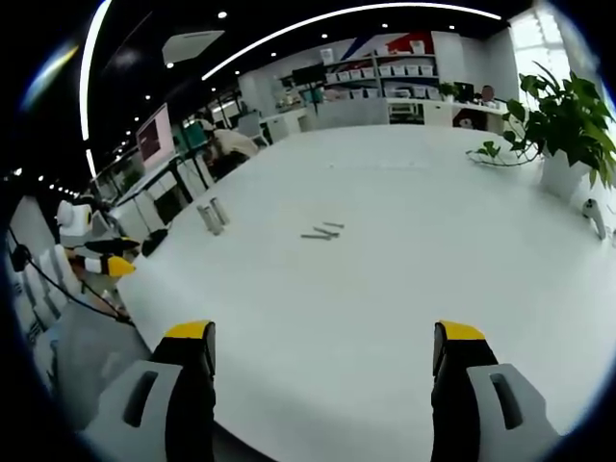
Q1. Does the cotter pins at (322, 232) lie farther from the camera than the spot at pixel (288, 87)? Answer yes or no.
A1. No

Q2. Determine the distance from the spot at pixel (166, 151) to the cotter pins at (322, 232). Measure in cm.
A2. 78.7 centimetres

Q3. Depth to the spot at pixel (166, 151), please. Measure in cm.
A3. 62.6 centimetres

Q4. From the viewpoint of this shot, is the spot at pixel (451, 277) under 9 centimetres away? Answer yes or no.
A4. No

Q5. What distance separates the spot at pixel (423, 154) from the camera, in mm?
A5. 507 millimetres

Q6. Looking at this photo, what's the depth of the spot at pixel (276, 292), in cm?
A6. 25.7 centimetres

